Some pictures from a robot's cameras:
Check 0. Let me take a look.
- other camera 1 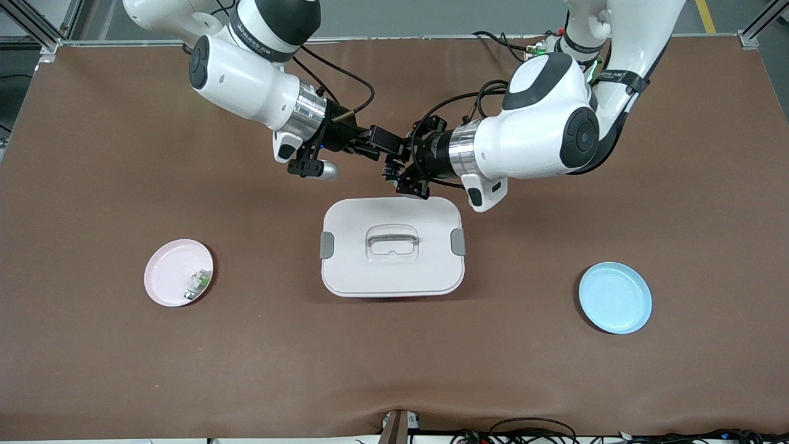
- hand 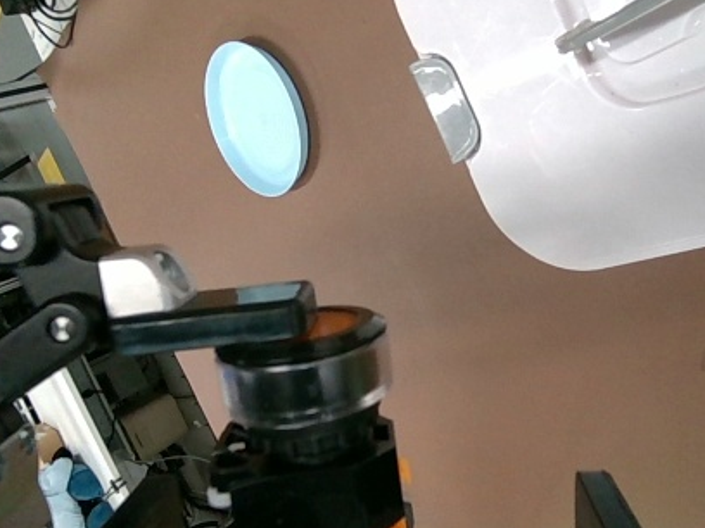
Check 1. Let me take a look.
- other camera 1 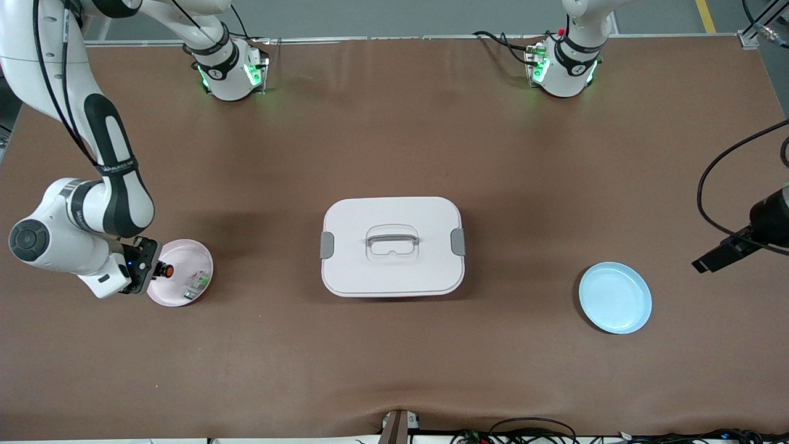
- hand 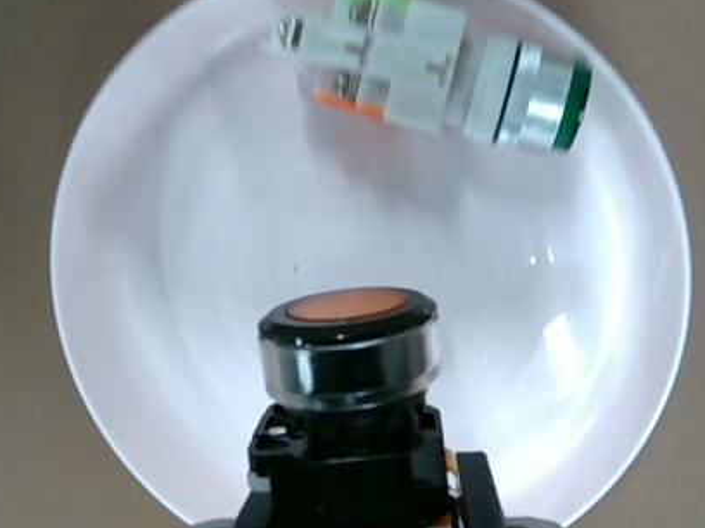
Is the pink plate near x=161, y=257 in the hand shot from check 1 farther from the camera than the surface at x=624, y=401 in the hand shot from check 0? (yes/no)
No.

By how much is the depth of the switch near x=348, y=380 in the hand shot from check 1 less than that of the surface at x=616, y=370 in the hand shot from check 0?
443 millimetres.

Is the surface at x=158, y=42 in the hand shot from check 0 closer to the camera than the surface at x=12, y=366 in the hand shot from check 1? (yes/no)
No.

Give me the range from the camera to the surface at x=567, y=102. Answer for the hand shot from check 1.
About 160 millimetres.

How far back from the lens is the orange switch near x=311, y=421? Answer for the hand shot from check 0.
About 224 millimetres.

